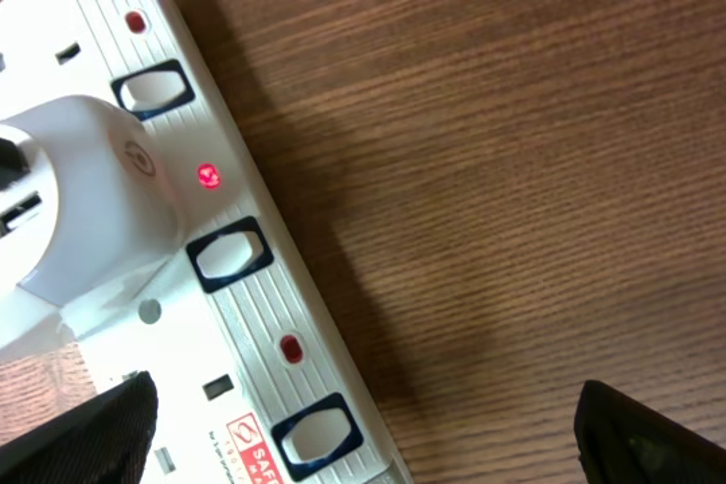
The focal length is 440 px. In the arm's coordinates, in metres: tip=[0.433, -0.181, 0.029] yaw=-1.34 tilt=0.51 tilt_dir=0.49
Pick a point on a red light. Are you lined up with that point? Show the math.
Red light: at (207, 174)
Where the gripper would land: (384, 363)
Gap right in the image ≈ -0.048 m
Gap up in the image ≈ 0.054 m
Image right, in the arm's axes = (cos(yaw), sin(yaw)) = (cos(-1.34), sin(-1.34)) = (0.229, -0.973)
Image up, in the arm's axes = (-sin(yaw), cos(yaw)) = (0.973, 0.229)
Move = gap right × image right + gap up × image up = -0.048 × (0.229, -0.973) + 0.054 × (0.973, 0.229) = (0.042, 0.059) m
New position = tip + move = (0.433, -0.181) + (0.042, 0.059) = (0.475, -0.122) m
Distance to move = √(0.042² + 0.059²) = 0.072 m
Lined up (within 0.02 m)? 0.072 ≥ 0.02, so no
